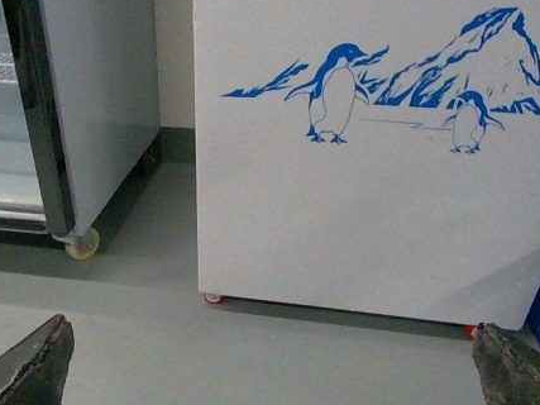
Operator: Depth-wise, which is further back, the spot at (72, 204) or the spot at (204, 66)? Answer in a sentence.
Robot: That would be the spot at (72, 204).
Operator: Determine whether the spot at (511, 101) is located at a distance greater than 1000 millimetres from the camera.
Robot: no
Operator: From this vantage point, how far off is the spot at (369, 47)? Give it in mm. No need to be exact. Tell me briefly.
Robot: Roughly 613 millimetres.
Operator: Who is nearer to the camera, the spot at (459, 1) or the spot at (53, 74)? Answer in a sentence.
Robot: That's the spot at (459, 1).
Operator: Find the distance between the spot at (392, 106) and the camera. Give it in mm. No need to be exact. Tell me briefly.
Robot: About 643 millimetres from the camera.
